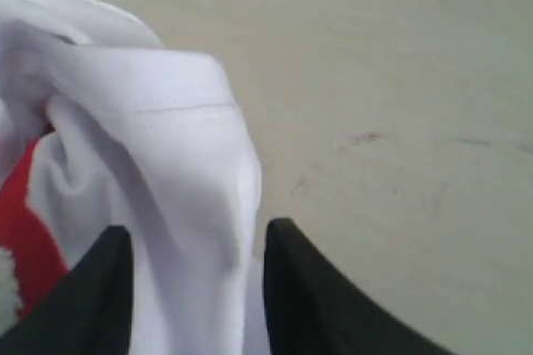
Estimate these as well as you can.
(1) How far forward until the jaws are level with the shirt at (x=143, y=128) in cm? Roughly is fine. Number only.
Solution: 3
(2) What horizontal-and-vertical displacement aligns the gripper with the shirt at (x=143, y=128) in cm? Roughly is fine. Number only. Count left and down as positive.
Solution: [1, -2]
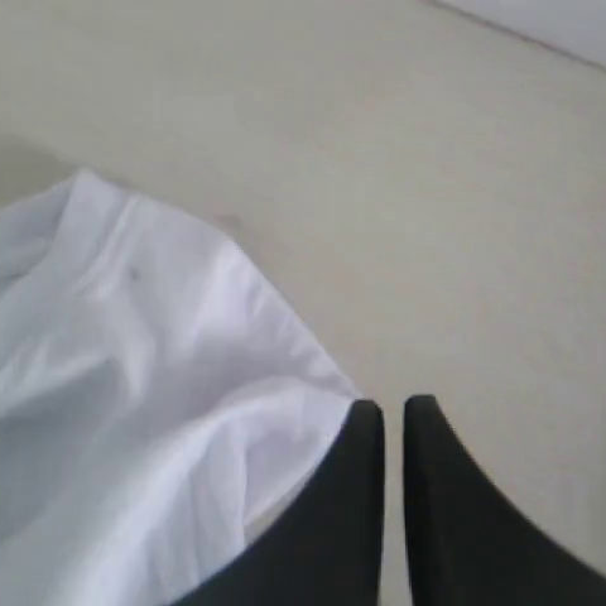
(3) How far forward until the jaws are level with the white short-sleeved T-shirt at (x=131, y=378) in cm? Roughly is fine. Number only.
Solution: 8
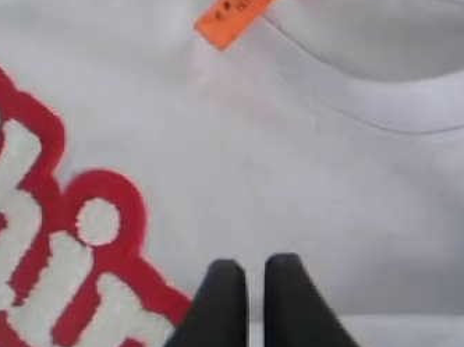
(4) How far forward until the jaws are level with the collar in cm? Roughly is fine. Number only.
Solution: 10
